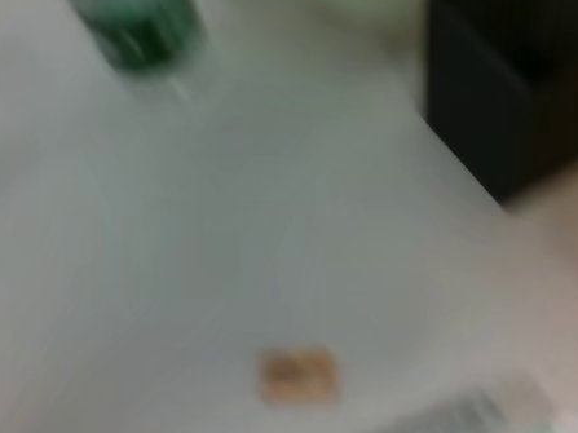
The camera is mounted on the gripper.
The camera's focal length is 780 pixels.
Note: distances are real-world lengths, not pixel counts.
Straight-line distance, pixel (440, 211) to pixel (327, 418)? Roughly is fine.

approx. 11 cm

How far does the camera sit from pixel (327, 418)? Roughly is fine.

approx. 35 cm

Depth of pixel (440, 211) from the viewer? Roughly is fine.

approx. 39 cm

